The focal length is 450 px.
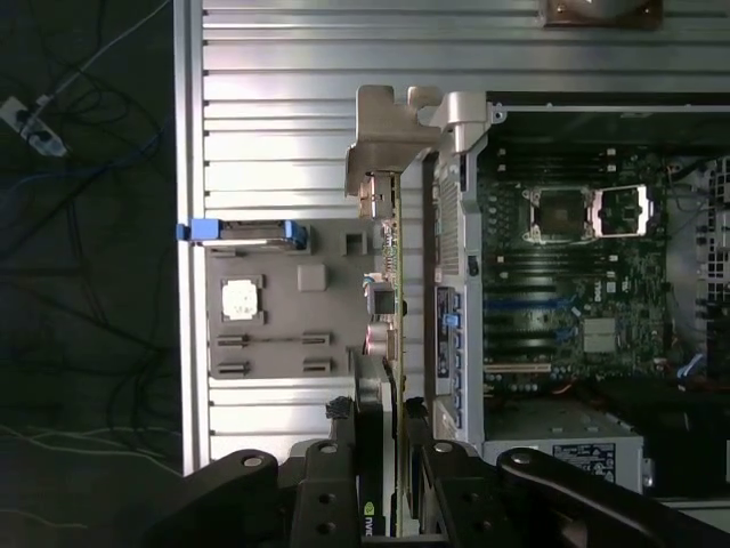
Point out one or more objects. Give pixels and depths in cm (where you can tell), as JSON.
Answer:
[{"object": "open computer case", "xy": [570, 343], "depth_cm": 58.8}, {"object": "gpu", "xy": [390, 274]}]

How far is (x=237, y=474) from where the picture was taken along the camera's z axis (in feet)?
0.303

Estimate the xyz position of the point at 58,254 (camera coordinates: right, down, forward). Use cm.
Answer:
(-95.8, -8.0, 139.5)

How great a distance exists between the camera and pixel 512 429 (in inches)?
18.60

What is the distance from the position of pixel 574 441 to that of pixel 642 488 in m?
0.086

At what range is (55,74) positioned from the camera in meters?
1.403

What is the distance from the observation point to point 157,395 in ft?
4.646

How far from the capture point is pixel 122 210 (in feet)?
4.569

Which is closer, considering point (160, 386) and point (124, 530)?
point (124, 530)

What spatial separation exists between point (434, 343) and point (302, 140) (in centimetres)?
31.8

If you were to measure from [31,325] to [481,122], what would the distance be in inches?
60.95

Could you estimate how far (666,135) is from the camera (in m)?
0.543

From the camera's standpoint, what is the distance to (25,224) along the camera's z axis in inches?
54.82

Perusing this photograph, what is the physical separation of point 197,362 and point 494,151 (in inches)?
18.86

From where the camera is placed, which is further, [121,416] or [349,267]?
[121,416]

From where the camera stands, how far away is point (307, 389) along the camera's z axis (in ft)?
1.979

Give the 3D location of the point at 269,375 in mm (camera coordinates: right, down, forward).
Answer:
(-124, 126, 592)
